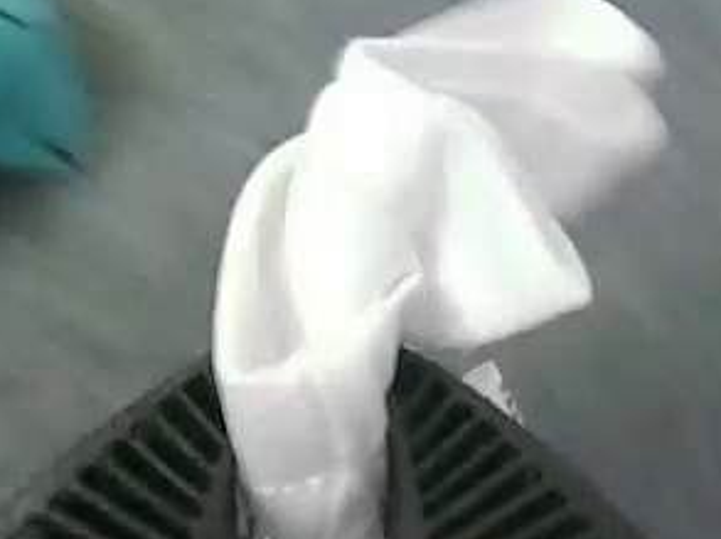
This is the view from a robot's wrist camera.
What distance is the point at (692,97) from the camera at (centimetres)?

about 43.4 cm

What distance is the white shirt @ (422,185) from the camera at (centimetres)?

about 13.8 cm

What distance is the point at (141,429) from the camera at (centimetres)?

about 11.2 cm

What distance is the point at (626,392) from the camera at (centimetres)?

about 38.5 cm

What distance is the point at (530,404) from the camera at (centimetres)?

about 38.2 cm

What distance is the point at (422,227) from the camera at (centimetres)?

about 13.9 cm

